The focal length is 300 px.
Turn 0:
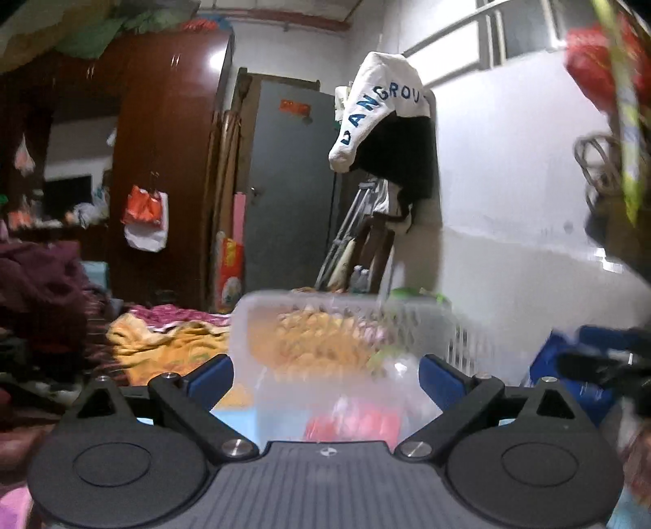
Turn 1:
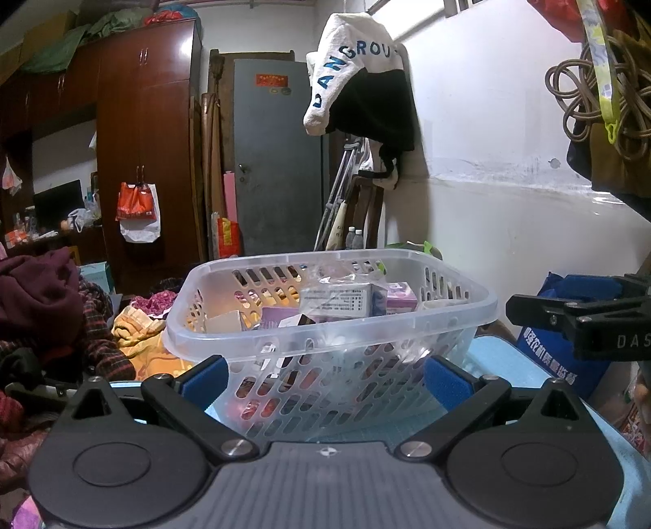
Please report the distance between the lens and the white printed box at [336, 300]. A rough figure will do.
240 mm
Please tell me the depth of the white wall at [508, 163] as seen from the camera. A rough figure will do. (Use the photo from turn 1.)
730 mm
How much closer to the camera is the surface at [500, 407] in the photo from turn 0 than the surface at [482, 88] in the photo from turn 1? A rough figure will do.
656 mm
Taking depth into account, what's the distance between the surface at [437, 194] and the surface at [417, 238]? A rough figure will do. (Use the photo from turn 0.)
243 mm
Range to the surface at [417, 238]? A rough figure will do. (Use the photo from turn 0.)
1389 mm
